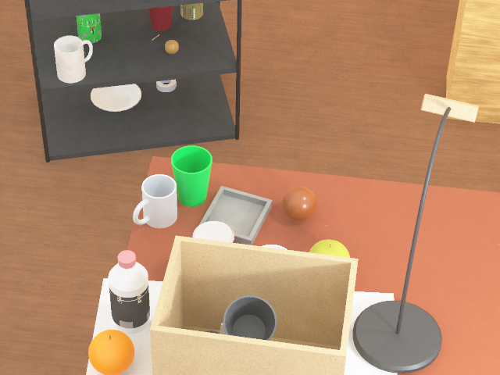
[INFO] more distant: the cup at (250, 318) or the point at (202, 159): point at (202, 159)
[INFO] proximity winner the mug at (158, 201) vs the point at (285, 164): mug at (158, 201)
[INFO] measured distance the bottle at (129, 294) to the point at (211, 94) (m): 1.68
